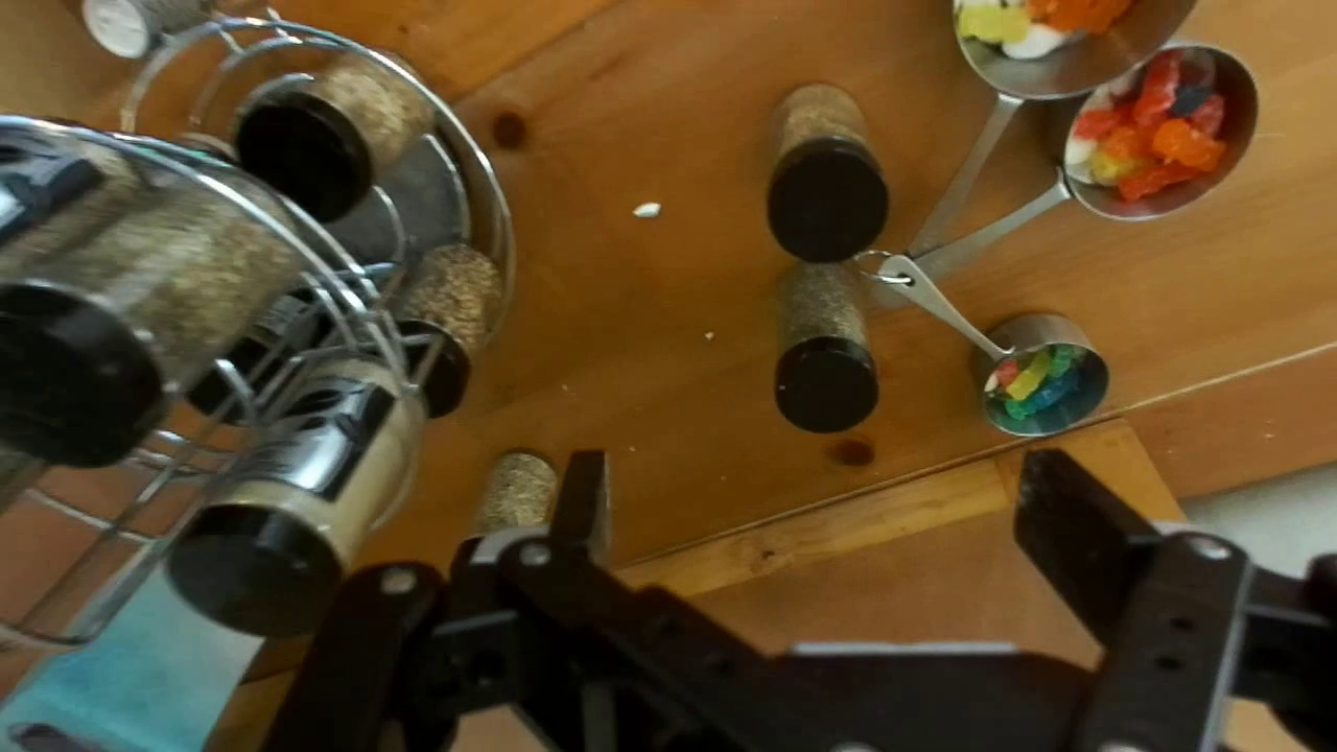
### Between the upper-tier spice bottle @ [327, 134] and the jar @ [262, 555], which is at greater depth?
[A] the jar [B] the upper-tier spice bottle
B

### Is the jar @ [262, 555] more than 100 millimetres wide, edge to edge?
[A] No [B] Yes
A

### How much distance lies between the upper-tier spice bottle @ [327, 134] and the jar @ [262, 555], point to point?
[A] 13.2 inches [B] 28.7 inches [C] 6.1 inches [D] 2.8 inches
C

